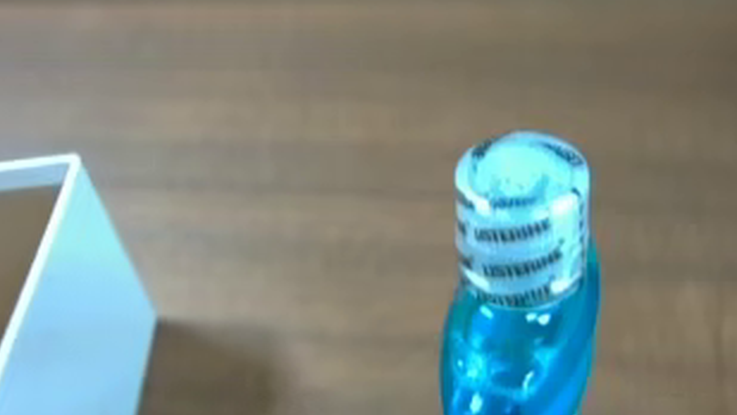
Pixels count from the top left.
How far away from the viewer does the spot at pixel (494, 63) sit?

20.7in.

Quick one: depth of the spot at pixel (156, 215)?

17.9in.

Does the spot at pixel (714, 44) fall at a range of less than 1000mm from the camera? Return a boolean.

True

